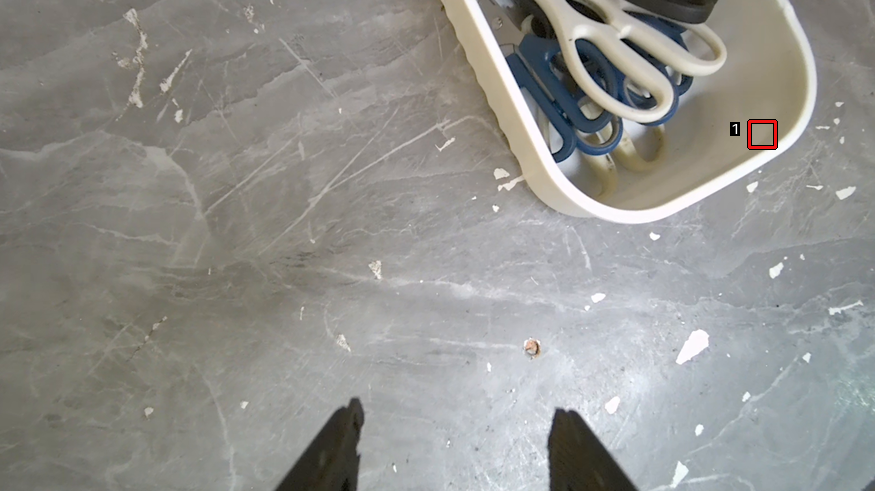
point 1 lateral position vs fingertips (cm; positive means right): 17
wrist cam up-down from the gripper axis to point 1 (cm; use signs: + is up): 3
